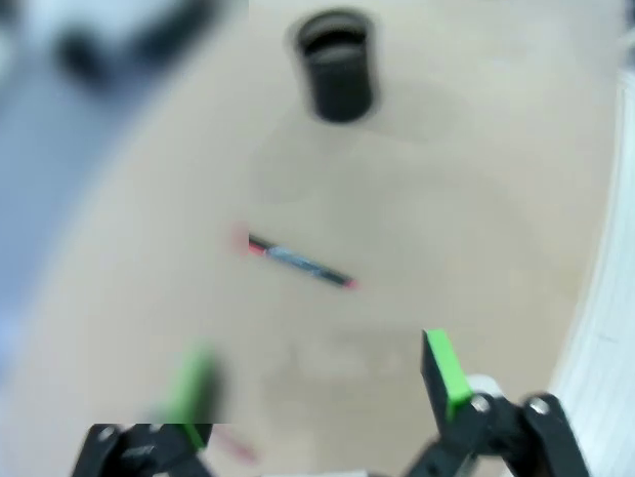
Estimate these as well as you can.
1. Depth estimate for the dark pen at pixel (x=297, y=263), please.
Approximately 0.358 m.
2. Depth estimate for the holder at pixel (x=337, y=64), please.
Approximately 0.317 m.
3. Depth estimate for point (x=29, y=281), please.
Approximately 0.429 m.
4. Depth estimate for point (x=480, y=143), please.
Approximately 0.369 m.
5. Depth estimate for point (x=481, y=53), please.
Approximately 0.406 m.
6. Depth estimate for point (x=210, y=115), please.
Approximately 0.450 m.
